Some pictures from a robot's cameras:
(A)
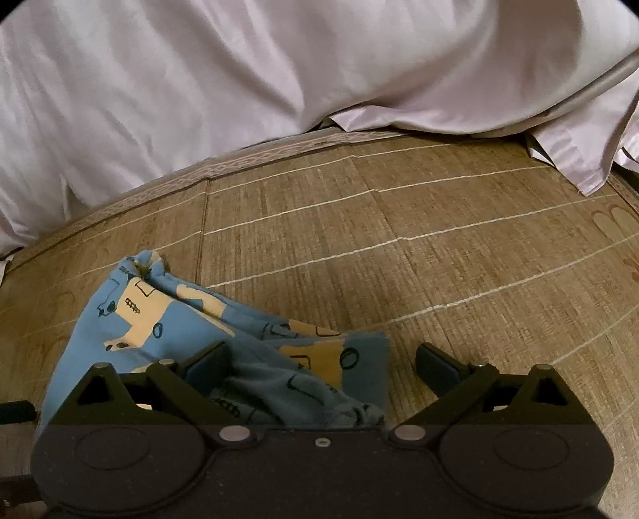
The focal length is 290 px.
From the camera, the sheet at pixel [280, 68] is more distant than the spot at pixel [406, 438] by 8.8 inches.
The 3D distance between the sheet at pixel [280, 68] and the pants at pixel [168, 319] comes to 11.2 inches.
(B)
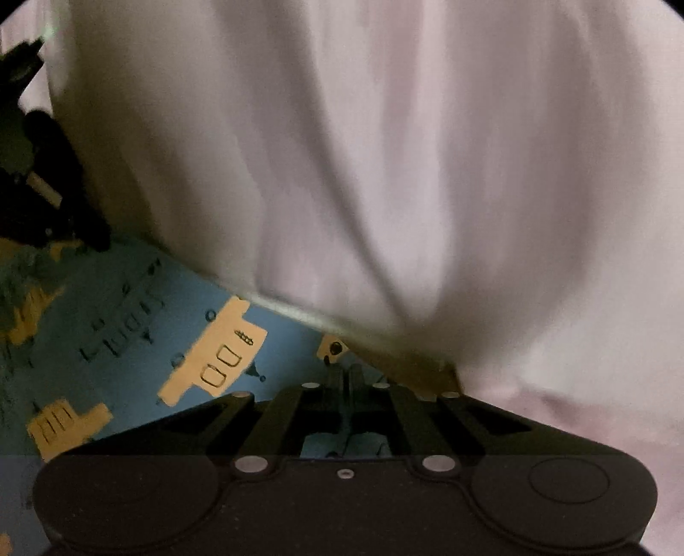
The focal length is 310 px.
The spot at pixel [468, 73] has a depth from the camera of 4.6 inches.
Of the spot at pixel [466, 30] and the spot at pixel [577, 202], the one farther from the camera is the spot at pixel [577, 202].
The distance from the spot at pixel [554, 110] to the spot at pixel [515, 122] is 0.9 inches.
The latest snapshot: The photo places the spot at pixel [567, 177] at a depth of 4.8 inches.
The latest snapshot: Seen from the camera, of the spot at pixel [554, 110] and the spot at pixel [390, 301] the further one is the spot at pixel [390, 301].
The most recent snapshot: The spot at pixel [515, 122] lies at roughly 4.8 inches from the camera.
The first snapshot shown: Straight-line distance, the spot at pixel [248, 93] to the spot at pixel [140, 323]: 11.2 inches.
